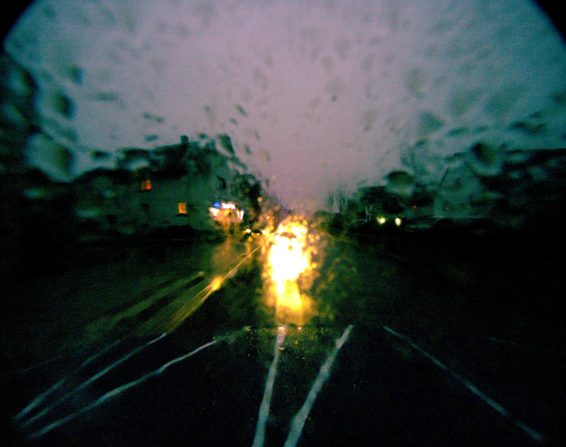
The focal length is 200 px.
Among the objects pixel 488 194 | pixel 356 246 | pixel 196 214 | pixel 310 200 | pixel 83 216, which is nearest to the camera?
pixel 356 246

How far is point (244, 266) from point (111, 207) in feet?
66.3

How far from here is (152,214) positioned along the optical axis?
19035 mm

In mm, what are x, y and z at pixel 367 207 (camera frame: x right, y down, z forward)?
(24099, -5141, 57174)

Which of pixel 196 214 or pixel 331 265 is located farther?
pixel 196 214

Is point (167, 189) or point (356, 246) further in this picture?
point (167, 189)

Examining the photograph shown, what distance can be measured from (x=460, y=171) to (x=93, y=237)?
136 ft

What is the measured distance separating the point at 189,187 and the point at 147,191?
489 centimetres

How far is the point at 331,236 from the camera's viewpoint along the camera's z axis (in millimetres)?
22780

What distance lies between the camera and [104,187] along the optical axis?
2028 centimetres

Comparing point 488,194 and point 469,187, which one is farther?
point 469,187

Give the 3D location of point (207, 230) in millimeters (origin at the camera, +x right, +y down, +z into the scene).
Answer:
(-6722, 411, 17389)

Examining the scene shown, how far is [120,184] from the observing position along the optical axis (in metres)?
19.7

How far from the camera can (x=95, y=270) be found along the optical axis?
710cm

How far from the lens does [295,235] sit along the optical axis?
17.4m

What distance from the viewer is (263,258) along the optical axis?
9.64m

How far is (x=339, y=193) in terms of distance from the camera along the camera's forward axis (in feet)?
76.1

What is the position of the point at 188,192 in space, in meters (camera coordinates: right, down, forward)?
(-8.53, -2.94, 17.80)

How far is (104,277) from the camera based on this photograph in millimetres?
6275

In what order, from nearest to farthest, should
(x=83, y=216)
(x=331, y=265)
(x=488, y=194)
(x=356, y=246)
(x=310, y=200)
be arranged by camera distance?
1. (x=331, y=265)
2. (x=356, y=246)
3. (x=488, y=194)
4. (x=83, y=216)
5. (x=310, y=200)

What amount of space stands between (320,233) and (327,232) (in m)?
1.65

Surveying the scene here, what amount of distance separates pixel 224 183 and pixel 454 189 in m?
26.9

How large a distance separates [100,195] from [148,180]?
6.12 metres
